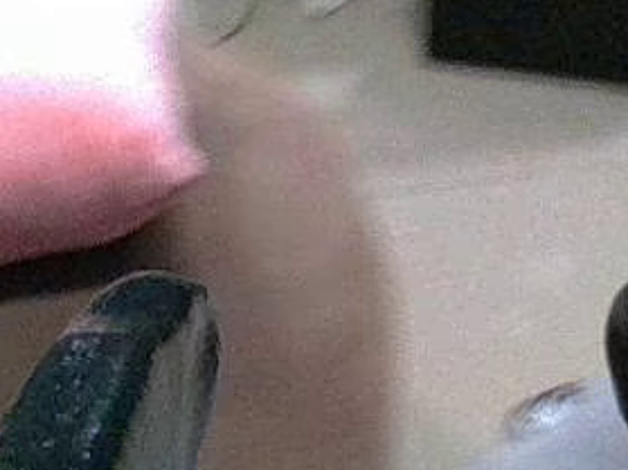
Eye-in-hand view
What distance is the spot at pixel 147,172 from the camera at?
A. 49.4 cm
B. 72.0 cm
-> A.
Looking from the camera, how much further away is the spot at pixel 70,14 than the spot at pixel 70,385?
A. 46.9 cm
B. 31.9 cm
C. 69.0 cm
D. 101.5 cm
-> A.
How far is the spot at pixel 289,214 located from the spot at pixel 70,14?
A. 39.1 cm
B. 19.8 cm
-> B.
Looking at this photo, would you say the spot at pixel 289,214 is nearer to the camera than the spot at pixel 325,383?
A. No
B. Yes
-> A.
